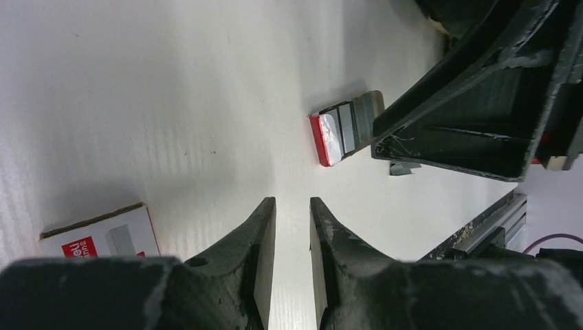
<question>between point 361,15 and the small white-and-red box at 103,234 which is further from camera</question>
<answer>Point 361,15</answer>
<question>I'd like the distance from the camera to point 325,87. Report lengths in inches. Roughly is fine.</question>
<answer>9 in</answer>
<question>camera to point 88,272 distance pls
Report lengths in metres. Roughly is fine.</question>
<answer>0.03 m</answer>
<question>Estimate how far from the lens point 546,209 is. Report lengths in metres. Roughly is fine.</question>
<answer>0.67 m</answer>
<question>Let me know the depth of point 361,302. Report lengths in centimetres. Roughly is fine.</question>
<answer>5 cm</answer>
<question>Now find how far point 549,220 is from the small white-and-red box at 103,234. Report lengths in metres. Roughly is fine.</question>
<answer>0.86 m</answer>
